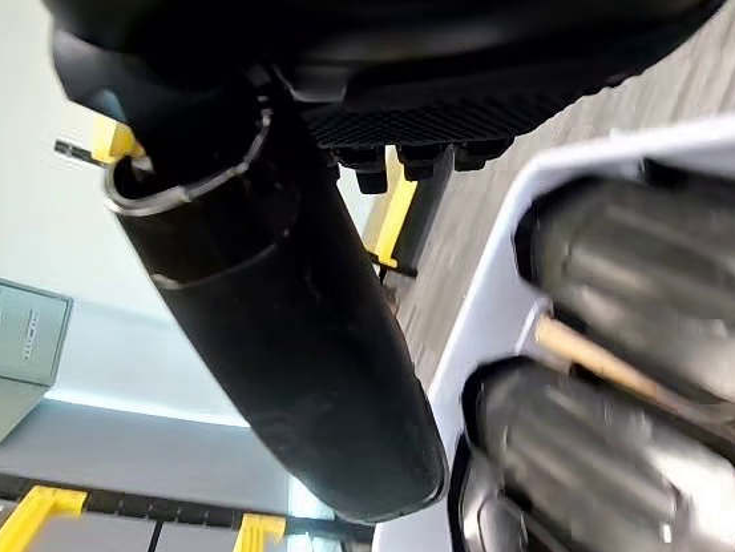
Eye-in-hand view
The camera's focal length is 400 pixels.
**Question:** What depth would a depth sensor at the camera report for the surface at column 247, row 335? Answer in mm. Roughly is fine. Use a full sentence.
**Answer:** The surface at column 247, row 335 has a depth from the camera of 58mm.

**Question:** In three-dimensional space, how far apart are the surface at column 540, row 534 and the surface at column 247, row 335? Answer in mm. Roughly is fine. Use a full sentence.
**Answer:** The surface at column 540, row 534 and the surface at column 247, row 335 are 391mm apart.

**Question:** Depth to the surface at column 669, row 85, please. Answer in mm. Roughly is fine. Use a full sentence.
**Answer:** Looking through the camera, the surface at column 669, row 85 is about 885mm away.

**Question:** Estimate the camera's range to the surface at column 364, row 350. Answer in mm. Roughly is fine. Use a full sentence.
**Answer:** Looking through the camera, the surface at column 364, row 350 is about 65mm away.

